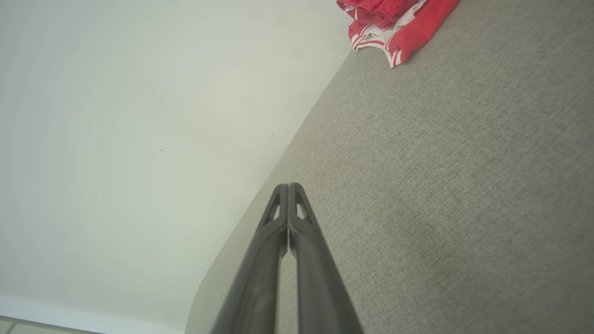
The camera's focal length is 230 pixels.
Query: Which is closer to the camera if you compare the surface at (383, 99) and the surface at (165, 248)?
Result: the surface at (383, 99)
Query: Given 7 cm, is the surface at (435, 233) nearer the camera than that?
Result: no
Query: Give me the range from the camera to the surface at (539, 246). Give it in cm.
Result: 11.1 cm
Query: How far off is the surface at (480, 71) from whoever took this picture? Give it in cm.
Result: 17.5 cm
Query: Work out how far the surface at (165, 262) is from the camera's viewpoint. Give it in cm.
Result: 82.8 cm
